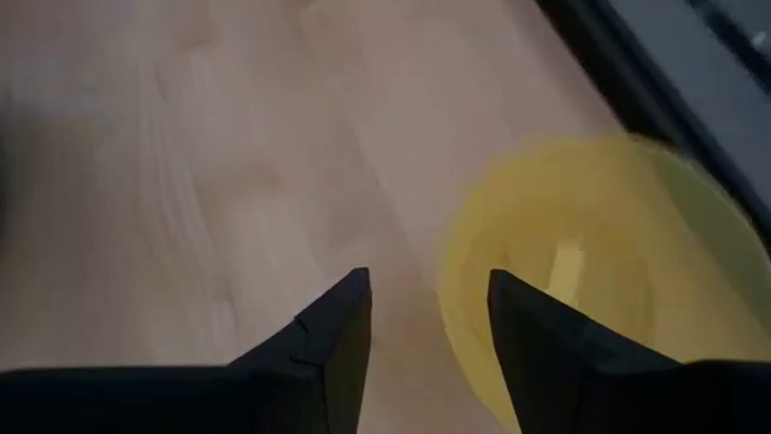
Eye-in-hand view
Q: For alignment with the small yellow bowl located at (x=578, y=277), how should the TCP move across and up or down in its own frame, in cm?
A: right 7.7, then down 3.3
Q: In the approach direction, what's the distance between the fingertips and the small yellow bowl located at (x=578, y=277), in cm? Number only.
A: 6.3
